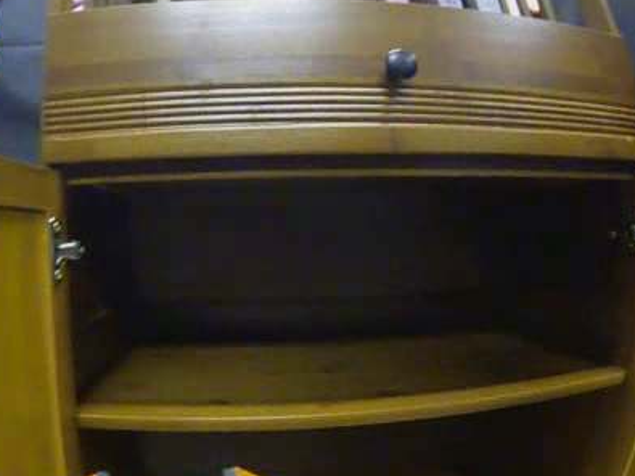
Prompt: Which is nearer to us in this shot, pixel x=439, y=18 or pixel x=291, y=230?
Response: pixel x=439, y=18

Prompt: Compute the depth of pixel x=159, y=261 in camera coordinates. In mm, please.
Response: 638mm

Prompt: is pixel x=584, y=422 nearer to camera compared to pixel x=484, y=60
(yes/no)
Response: no

